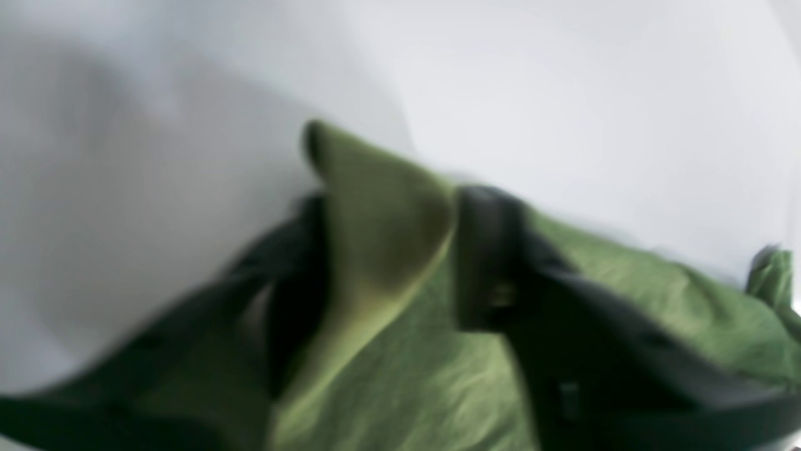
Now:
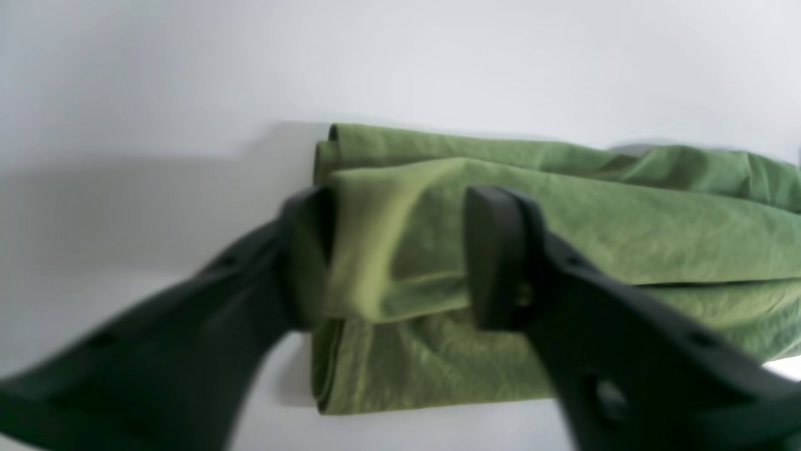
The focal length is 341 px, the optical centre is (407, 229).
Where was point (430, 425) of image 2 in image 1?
out of view
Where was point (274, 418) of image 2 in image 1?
out of view
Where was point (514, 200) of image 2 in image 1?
on the gripper
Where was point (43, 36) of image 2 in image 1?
out of view
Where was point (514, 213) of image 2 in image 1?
on the gripper
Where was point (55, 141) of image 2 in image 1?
out of view
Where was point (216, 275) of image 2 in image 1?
on the gripper
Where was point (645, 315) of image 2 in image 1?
on the gripper
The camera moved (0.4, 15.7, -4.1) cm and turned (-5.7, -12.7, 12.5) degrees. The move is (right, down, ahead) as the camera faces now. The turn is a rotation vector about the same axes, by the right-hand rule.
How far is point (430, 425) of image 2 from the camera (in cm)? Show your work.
Match in image 1: out of view, so can't triangulate
Estimated depth ≈ 19.6 cm
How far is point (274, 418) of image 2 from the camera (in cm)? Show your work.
Match in image 1: out of view, so can't triangulate
Estimated depth ≈ 17.0 cm
